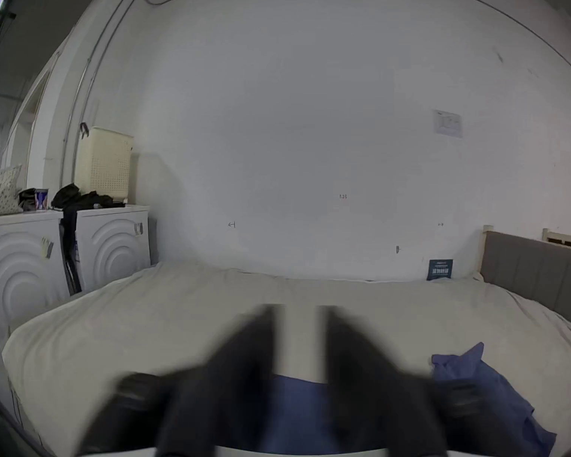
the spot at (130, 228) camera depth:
109.3 centimetres
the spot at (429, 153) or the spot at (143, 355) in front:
The spot at (143, 355)
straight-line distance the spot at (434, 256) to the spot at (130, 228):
184.8 centimetres
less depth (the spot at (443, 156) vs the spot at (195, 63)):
The spot at (443, 156)
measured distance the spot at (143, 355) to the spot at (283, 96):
138.0 centimetres
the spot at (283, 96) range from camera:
112.0 centimetres
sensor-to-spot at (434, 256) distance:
106.4 centimetres
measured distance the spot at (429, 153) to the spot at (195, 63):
176.5 centimetres
